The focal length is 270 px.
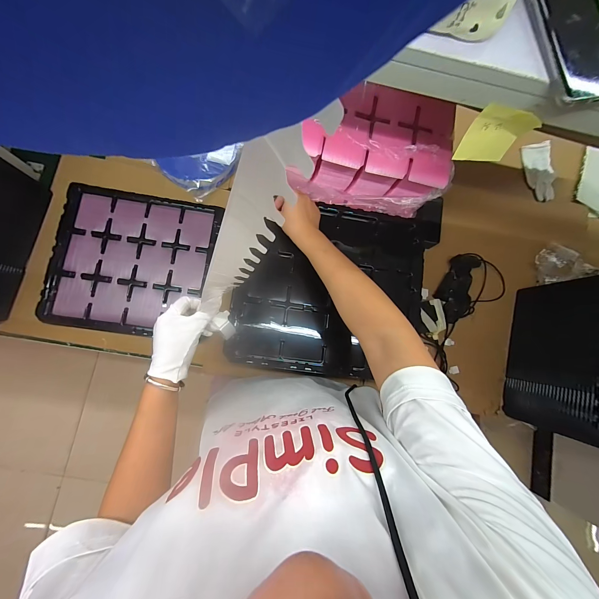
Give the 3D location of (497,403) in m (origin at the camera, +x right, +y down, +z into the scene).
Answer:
(0.504, 0.264, 0.699)

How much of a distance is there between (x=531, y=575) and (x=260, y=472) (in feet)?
0.65

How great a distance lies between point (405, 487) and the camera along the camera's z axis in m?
0.23

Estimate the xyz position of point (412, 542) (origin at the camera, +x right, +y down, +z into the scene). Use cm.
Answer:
(7.9, 17.0, 19.2)

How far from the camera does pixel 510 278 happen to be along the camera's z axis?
0.77 m

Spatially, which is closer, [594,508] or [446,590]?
[446,590]

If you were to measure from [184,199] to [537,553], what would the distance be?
778 millimetres

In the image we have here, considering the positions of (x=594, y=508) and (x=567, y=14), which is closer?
(x=567, y=14)

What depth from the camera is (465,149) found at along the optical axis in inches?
14.73

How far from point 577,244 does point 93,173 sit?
1295 mm

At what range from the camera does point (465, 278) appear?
71.5cm

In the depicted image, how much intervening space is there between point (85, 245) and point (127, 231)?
3.88 inches

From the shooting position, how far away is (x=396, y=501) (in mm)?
219

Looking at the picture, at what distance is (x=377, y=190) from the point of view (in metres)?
0.59

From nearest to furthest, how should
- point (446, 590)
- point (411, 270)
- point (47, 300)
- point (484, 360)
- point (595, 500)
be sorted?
point (446, 590) → point (411, 270) → point (47, 300) → point (484, 360) → point (595, 500)

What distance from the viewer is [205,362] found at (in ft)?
2.16

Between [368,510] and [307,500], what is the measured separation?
50 millimetres

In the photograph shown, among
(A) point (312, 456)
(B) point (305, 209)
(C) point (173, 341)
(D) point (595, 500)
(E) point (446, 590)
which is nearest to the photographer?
(E) point (446, 590)

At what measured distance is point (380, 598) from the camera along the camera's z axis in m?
0.17

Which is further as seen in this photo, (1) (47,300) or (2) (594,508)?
(2) (594,508)

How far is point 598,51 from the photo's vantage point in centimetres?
28.1

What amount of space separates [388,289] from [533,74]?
0.35 meters

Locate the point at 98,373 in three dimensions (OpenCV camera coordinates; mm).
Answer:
(-951, 353, 1302)
